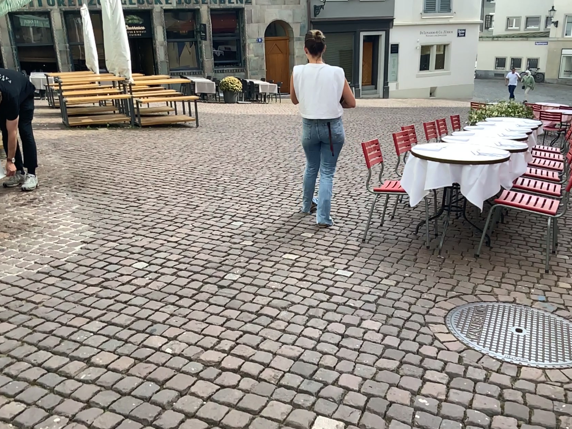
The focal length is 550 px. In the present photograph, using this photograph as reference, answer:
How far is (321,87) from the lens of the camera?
430 centimetres

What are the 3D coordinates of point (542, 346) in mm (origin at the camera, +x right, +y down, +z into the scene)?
(1263, 649, 2673)

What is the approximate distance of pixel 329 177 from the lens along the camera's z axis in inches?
182

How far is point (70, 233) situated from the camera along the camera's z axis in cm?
414

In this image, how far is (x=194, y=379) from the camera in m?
2.29

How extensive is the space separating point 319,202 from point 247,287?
1636mm

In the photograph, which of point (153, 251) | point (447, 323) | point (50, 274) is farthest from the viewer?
point (153, 251)

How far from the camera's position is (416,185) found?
400cm

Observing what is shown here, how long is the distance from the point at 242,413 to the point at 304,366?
1.41ft

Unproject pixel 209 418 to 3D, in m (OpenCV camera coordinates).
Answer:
(-0.29, 0.77, 2.05)

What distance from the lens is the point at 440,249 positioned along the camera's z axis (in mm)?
4159

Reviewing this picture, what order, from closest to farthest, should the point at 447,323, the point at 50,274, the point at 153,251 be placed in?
the point at 447,323
the point at 50,274
the point at 153,251

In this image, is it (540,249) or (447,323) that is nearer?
(447,323)

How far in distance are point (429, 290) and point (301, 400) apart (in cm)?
145

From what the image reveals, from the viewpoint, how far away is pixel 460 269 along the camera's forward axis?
12.2 feet

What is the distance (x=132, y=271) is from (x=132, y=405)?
142cm

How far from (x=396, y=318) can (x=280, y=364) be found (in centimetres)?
81

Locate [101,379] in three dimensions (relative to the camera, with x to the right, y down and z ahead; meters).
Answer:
(-0.77, 0.69, 2.27)

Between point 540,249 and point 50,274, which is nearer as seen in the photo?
point 50,274

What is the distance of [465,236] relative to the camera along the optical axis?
14.8ft

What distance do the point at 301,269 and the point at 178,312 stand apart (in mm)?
987

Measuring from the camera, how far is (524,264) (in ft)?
12.8
